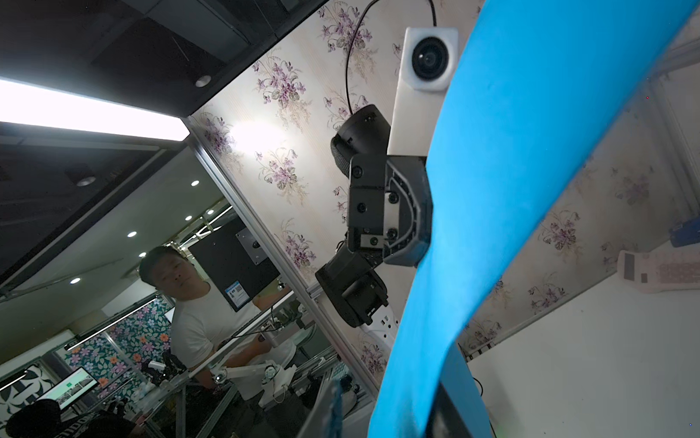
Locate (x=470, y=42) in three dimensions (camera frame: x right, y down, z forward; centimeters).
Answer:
(3.6, -4.9, 8.5)

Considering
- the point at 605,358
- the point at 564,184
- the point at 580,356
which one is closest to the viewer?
the point at 564,184

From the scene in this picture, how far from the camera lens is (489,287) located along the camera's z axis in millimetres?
61

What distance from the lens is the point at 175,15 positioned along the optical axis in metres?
2.52

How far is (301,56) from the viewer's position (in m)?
0.77

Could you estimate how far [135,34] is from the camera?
2.66 m

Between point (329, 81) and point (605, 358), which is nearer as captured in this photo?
point (605, 358)

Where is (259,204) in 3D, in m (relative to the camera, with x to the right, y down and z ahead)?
(-0.247, -0.037, 0.849)

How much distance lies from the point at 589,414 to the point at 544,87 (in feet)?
2.19

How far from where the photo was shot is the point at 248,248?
967 mm

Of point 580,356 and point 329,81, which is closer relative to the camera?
point 580,356

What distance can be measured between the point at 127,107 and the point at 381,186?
2.055 ft

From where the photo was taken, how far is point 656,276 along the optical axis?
1.874 feet

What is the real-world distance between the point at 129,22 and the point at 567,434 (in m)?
3.48

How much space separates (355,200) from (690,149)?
968 millimetres

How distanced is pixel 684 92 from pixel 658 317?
0.49 meters

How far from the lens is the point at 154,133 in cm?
63.7

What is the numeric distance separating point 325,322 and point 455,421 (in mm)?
815

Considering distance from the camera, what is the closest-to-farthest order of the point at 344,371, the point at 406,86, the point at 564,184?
1. the point at 564,184
2. the point at 406,86
3. the point at 344,371

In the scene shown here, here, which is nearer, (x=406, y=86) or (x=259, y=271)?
(x=406, y=86)

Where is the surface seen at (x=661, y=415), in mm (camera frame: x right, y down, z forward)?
(487, 287, 397)

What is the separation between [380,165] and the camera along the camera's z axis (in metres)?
0.19

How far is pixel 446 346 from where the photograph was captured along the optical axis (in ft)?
0.23
